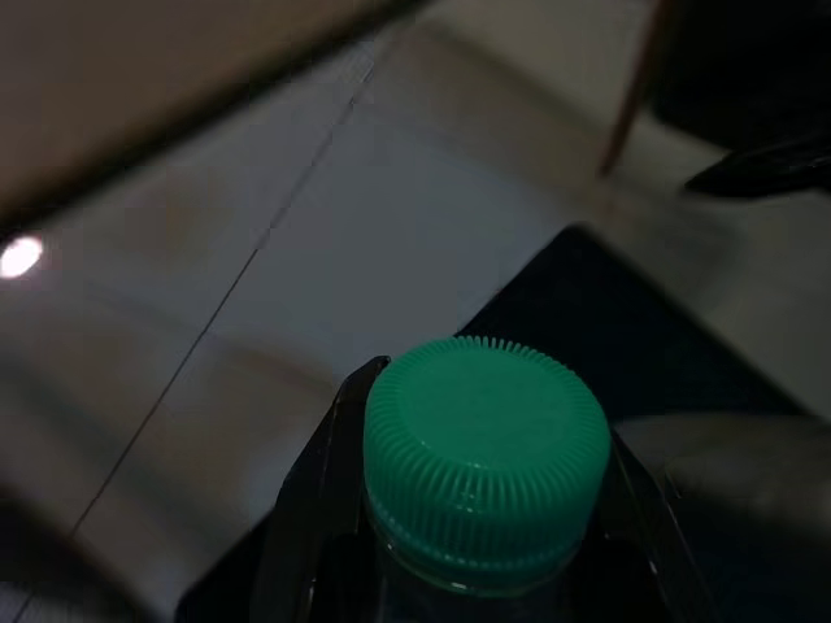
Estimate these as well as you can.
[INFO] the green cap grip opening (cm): 3.0
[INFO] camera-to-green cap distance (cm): 6.4
